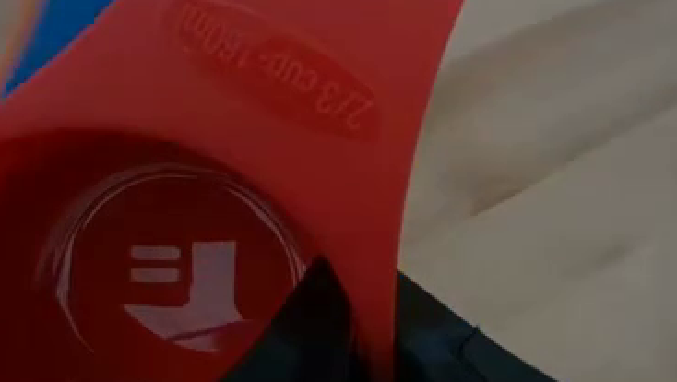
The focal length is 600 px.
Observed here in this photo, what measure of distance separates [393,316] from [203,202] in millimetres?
63

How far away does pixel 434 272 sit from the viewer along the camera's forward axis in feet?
0.649

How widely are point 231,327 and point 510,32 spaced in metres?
0.122

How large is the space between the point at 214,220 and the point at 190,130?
0.166ft

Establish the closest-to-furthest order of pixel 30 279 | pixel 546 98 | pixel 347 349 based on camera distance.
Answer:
pixel 347 349
pixel 30 279
pixel 546 98

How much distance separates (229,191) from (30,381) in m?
0.057

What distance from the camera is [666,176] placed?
0.744 ft

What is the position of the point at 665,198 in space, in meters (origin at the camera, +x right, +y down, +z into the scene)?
(0.122, 0.003, 0.230)

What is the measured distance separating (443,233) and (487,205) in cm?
1.8

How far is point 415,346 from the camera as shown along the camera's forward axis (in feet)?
0.236

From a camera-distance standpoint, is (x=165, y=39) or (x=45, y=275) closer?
(x=165, y=39)

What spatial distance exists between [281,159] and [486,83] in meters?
0.121

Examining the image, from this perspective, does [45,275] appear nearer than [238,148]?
No

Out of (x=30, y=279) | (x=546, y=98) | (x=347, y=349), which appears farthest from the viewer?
(x=546, y=98)

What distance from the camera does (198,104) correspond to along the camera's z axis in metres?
0.082

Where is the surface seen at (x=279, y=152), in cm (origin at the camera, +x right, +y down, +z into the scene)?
(-0.8, -0.5, 8.2)

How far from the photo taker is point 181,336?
133mm

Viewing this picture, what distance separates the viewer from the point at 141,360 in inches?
5.19

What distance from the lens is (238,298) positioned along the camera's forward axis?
0.133 m

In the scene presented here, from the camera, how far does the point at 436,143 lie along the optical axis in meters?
0.186

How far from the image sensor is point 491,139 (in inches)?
7.61

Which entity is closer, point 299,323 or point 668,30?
point 299,323

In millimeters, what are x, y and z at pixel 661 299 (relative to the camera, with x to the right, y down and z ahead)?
(127, 43, 243)
